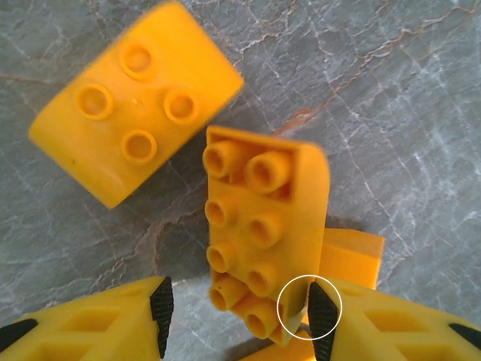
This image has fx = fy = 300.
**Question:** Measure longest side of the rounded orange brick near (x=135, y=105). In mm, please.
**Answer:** 54

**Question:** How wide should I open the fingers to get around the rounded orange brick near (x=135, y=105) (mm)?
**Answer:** 31

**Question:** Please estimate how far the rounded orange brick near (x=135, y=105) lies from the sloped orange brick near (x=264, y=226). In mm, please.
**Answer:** 47

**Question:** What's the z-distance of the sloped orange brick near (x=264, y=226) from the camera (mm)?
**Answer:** 79

